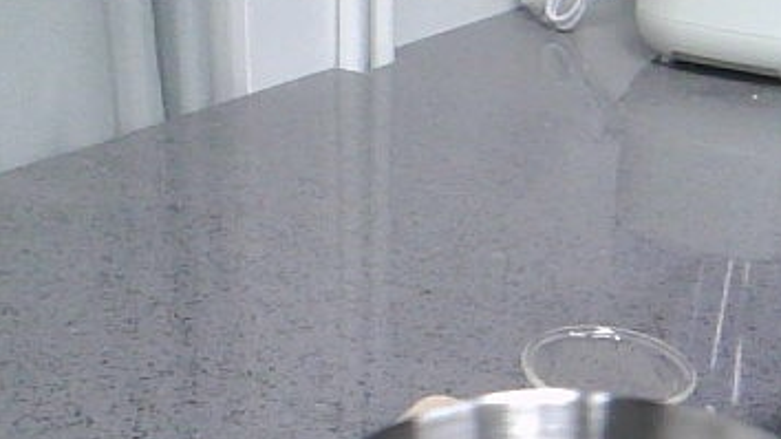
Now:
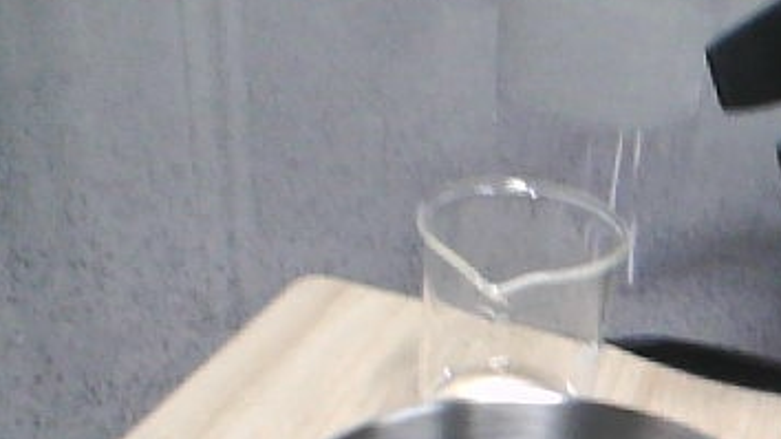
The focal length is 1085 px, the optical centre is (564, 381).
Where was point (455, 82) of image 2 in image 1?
[572, 220]
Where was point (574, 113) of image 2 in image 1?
[677, 251]
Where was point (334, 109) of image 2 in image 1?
[464, 242]
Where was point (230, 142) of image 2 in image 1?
[375, 270]
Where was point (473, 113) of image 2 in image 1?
[585, 249]
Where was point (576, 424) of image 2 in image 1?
moved
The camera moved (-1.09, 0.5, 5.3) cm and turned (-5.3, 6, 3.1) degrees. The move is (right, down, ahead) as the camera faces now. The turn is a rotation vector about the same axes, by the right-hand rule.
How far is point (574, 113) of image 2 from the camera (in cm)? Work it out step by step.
Same point in image 1: (677, 251)
Lens distortion: small
Without the rotation = (677, 251) rotated by (5.3, -6, -3.1) degrees = (554, 146)
Disparity in y = 146 - 113 = 33 px
Pixels from centre = 146 - 381 = -235 px
Depth = (focal length * move down - pixels from centre * move ahead) / disparity = (1085 * 0.5 - (-235) * 5.3) / 33 = (542.5 - (-1245.5)) / 33 = 1788 / 33 = 54.2 cm
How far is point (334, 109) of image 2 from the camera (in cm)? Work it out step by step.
Same point in image 1: (464, 242)
Lens distortion: small
Without the rotation = (464, 242) rotated by (5.3, -6, -3.1) degrees = (335, 144)
Disparity in y = 144 - 109 = 35 px
Pixels from centre = 144 - 381 = -237 px
Depth = (focal length * move down - pixels from centre * move ahead) / disparity = (1085 * 0.5 - (-237) * 5.3) / 35 = (542.5 - (-1256.1)) / 35 = 1798.6 / 35 = 51.4 cm
